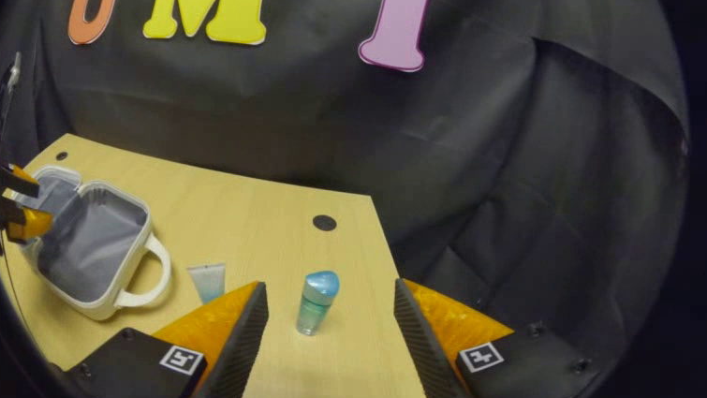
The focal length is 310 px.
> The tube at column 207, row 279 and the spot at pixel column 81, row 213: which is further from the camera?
The spot at pixel column 81, row 213.
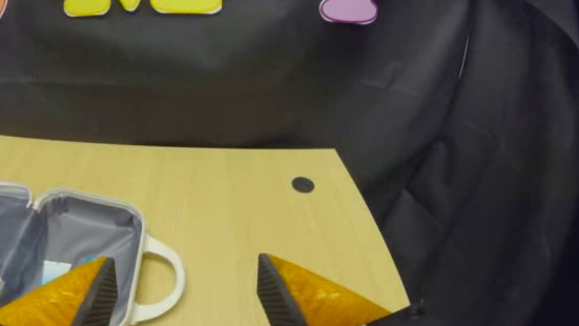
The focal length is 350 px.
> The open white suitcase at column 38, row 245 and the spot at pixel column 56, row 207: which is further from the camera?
The spot at pixel column 56, row 207.
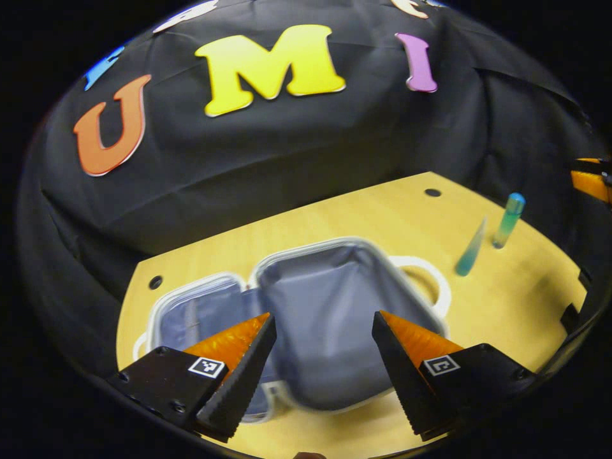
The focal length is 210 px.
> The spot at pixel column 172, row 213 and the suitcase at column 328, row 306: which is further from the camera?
The spot at pixel column 172, row 213.
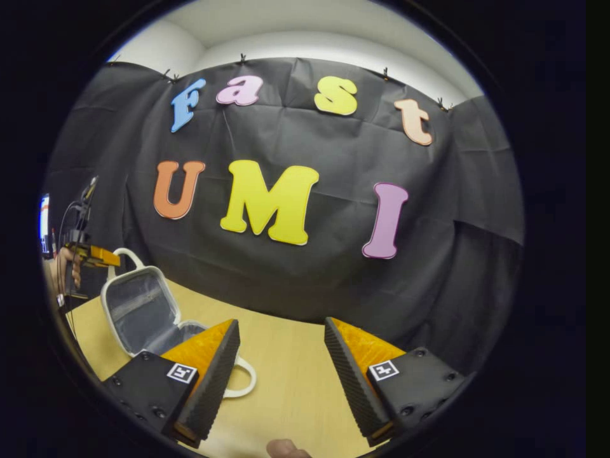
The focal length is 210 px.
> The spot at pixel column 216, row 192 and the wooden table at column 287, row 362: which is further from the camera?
The spot at pixel column 216, row 192.
